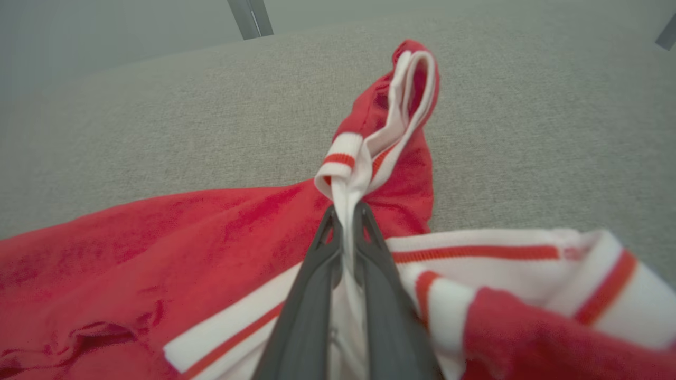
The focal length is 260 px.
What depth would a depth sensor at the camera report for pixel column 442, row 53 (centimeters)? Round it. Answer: 22
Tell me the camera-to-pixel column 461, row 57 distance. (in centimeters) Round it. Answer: 21
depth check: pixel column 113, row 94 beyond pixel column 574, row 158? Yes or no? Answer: Yes.
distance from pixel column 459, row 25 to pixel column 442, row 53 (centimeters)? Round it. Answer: 6
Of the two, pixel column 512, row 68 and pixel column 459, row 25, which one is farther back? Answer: pixel column 459, row 25
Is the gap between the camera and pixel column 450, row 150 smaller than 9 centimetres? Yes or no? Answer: No.
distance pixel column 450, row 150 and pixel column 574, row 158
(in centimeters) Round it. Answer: 7
